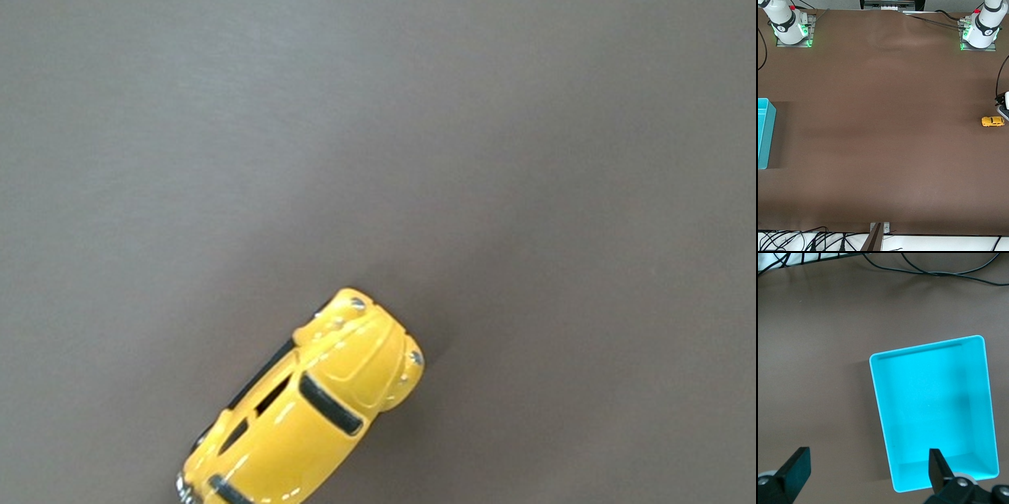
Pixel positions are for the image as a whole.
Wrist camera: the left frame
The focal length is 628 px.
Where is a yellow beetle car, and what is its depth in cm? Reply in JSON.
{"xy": [301, 416], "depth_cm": 22.3}
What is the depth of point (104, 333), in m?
0.244
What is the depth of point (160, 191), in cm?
23.4
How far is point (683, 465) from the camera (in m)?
0.283
